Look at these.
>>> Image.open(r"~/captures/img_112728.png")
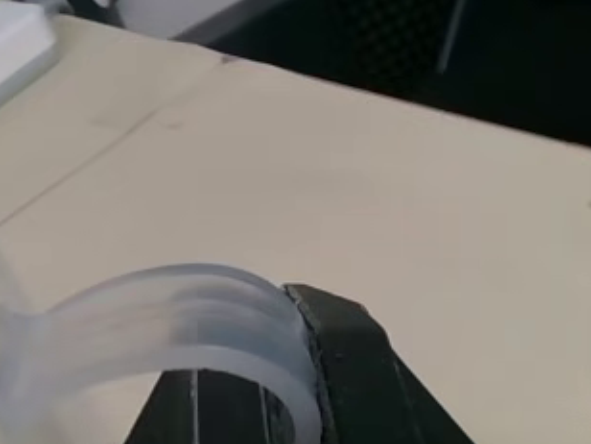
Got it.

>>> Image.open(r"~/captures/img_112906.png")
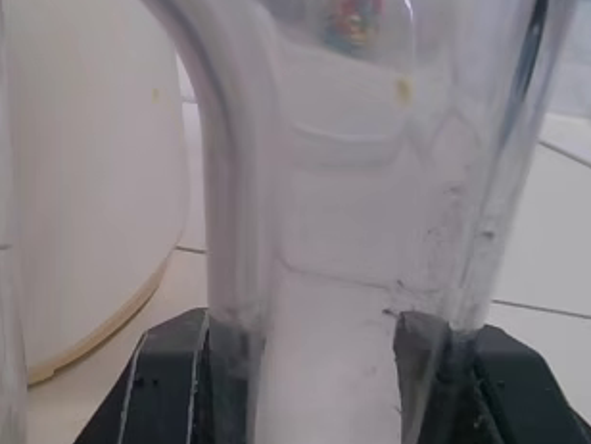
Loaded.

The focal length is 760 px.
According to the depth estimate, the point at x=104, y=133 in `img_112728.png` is 12.6 inches from the camera.
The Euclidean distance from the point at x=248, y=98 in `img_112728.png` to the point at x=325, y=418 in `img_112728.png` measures 10.2 inches.
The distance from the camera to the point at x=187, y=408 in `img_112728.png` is 2.6 inches.
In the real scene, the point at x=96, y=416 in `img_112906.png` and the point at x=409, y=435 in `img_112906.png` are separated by 1.3 inches, point to point.
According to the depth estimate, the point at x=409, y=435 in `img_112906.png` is 3.2 inches from the camera.
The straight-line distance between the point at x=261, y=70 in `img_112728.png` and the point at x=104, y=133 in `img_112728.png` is 2.9 inches.
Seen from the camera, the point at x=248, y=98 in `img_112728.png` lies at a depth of 12.5 inches.
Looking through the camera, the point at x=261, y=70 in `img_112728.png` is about 13.1 inches away.
